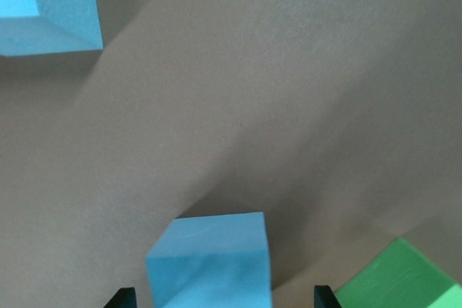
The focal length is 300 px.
How far would the fingers have to move in a straight line to touch the blue block at 214,289? In millimetres, please. A rough figure will do.
24 mm
Which side would I find the green block at 403,298 on relative to my fingers, left or right?
right
For the gripper to line up with the green block at 403,298, what vertical move in the tool frame is needed? In millimetres, please. A rough figure will do.
3 mm down
